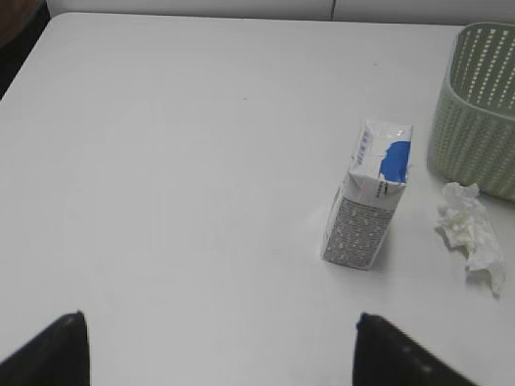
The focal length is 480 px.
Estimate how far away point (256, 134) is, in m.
0.513
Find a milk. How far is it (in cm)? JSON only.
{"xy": [366, 194], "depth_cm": 33.6}
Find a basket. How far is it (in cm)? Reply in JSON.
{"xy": [483, 110], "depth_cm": 38.4}
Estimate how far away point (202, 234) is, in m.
0.431
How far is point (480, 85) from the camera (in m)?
0.508
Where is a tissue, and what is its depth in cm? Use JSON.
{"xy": [471, 232], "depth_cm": 40.1}
